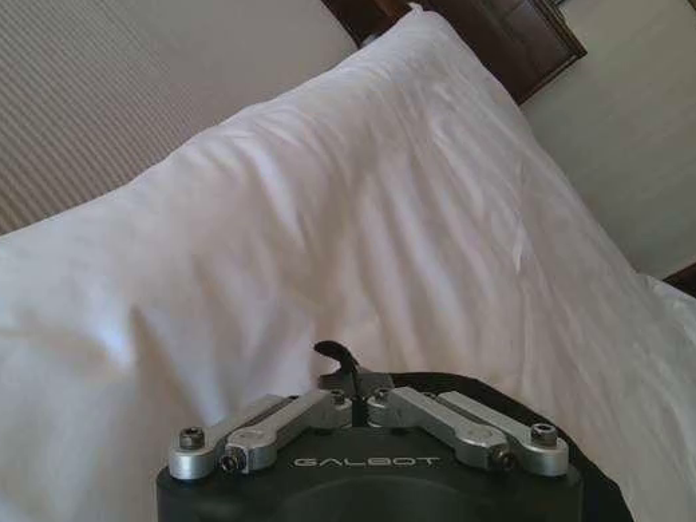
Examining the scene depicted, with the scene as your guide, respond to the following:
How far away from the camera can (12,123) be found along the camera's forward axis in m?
0.429

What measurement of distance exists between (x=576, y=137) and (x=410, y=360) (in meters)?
3.299

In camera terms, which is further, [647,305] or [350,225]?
[647,305]

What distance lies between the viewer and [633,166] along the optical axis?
3.254 metres

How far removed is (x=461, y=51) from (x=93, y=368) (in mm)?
1268

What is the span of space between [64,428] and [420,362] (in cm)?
24.2

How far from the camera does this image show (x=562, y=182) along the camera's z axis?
1255 mm

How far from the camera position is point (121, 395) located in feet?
0.617

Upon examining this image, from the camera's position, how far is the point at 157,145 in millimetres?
563

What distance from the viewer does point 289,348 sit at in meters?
0.264

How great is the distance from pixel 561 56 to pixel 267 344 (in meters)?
2.853

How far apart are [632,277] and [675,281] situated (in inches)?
96.12

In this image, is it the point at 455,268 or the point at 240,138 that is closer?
the point at 240,138

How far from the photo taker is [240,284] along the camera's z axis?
0.262 metres

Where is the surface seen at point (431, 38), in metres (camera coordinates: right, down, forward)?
(0.183, -0.491, 1.167)

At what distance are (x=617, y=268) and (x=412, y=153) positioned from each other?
2.472 ft

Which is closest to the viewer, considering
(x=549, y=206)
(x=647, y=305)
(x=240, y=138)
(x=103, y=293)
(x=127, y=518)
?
(x=127, y=518)

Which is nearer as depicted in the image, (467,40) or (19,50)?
(19,50)

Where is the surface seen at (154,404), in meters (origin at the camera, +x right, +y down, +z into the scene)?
(-0.073, 0.055, 0.196)

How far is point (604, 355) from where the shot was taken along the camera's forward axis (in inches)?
27.76

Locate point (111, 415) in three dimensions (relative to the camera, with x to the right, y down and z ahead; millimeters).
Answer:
(-83, 55, 181)

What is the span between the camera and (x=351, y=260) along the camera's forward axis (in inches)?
14.81

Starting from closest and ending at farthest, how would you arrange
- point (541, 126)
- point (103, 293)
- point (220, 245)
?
point (103, 293), point (220, 245), point (541, 126)
